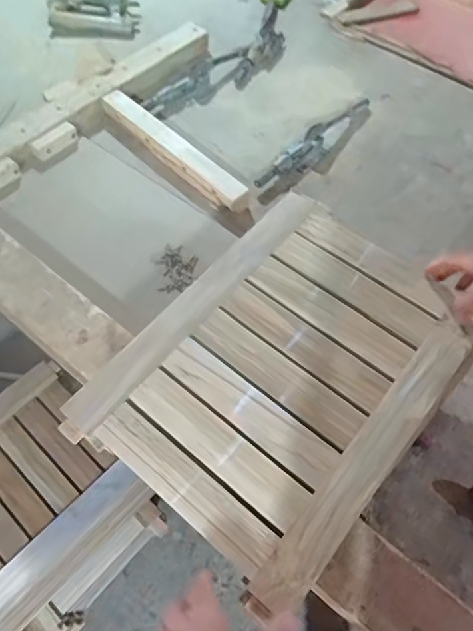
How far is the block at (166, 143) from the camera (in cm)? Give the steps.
Endpoints: (102, 98), (246, 207)
Real size ≈ 36.6 cm
Size in pixels = sqrt((246 - 102)^2 + (207 - 98)^2) = 181 px
Focal length ≈ 490 px
Distance from the camera = focal length * real size / size in pixels = 490 * 36.6 / 181 = 99.1 cm
